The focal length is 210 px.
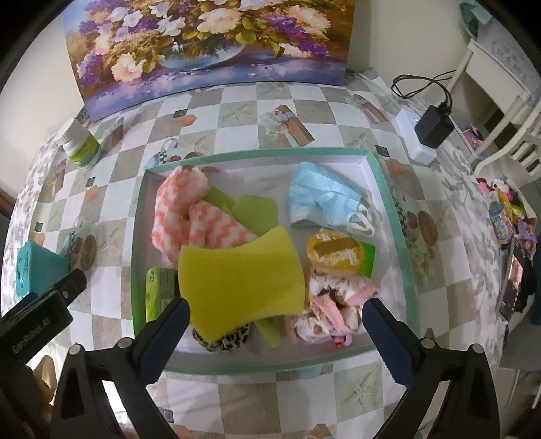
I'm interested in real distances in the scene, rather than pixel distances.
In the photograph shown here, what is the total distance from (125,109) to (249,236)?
44.8 cm

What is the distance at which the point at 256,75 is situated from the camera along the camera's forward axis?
12.39 inches

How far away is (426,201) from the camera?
10.12 inches

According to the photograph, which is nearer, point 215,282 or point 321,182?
point 215,282

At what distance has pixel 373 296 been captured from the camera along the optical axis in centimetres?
16.4

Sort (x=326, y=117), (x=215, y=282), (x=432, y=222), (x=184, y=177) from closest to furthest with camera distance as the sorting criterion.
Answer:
1. (x=215, y=282)
2. (x=184, y=177)
3. (x=432, y=222)
4. (x=326, y=117)

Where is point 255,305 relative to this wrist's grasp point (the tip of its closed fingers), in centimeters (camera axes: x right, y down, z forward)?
(-1.6, 1.6, 2.4)

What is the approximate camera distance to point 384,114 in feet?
1.024

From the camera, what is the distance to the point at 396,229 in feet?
0.699

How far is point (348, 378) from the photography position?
18.1 cm

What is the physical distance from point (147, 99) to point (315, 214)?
43.3cm

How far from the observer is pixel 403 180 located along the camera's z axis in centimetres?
26.5

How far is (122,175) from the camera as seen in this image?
255 millimetres

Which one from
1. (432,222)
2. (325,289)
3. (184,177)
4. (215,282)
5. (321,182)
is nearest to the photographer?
(215,282)

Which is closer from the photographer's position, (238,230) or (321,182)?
(238,230)

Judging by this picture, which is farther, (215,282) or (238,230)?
(238,230)

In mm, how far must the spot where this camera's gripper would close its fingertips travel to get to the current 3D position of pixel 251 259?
37

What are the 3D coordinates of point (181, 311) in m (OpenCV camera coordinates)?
(-0.048, 0.038, 0.094)

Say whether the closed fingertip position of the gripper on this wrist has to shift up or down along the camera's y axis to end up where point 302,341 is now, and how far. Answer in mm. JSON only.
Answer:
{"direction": "down", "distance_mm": 71}

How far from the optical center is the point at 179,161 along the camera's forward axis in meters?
0.222

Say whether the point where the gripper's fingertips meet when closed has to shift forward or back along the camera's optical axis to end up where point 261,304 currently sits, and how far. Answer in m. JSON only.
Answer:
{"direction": "forward", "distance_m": 0.026}

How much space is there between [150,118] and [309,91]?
0.306 metres

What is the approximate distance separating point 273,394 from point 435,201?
355 mm

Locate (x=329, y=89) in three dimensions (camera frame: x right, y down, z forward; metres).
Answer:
(0.110, -0.297, 0.328)

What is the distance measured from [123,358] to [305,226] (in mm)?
206

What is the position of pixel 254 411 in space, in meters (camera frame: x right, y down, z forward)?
(-0.021, 0.186, 0.163)

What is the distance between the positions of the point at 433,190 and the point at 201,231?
350 millimetres
